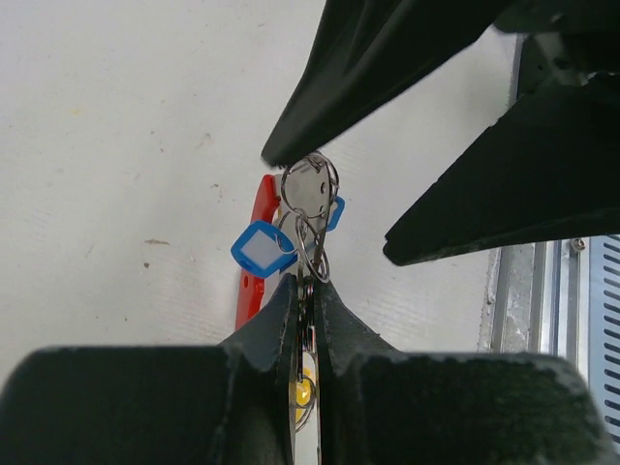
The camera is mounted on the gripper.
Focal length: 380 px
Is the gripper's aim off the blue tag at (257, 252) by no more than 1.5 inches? Yes
